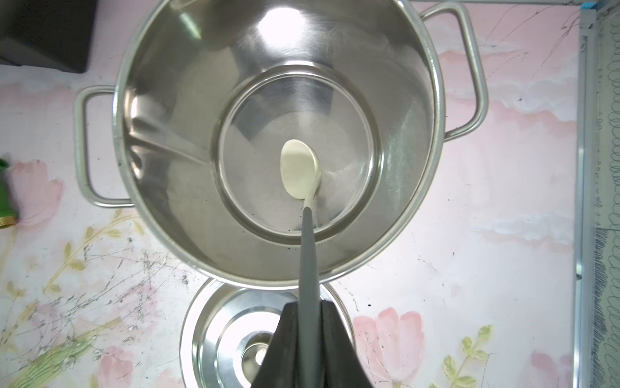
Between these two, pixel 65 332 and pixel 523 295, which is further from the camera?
pixel 65 332

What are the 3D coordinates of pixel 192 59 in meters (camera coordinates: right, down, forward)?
(-0.122, -0.129, 0.231)

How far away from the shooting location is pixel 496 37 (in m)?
0.331

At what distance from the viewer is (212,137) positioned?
13.01 inches

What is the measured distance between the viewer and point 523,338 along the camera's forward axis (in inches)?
12.16

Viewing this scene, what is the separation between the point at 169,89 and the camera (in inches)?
8.76

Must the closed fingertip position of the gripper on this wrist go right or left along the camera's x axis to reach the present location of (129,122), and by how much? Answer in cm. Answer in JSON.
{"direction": "left", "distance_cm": 15.1}

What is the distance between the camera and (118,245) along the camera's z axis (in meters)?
0.350

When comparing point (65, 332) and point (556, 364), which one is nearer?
point (556, 364)

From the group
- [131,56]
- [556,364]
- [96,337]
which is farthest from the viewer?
[96,337]

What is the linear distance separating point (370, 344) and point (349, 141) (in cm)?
28.4

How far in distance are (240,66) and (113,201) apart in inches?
8.47

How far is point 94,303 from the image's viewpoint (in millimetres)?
348

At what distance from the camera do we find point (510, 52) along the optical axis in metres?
0.328

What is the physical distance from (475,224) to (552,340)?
18.2 cm

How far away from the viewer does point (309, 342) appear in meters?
0.071

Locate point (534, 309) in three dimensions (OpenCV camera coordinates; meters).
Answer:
(0.326, 0.161, 0.310)

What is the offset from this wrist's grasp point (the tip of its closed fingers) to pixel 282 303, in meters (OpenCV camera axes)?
(-0.038, 0.106, 0.225)

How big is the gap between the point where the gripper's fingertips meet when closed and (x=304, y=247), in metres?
0.032

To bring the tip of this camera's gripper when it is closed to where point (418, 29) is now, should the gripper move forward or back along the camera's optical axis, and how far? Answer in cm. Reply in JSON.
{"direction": "forward", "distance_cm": 7.3}

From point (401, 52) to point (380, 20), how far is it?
0.033 meters

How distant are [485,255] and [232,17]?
43.6 centimetres

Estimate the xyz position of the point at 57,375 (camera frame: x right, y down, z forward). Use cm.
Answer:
(-39.6, 27.5, 34.5)

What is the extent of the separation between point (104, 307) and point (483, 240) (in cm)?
59.5

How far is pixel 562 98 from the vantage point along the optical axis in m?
0.321

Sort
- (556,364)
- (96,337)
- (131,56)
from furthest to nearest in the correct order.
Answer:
(96,337)
(556,364)
(131,56)

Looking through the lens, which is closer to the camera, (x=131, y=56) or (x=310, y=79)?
(x=131, y=56)
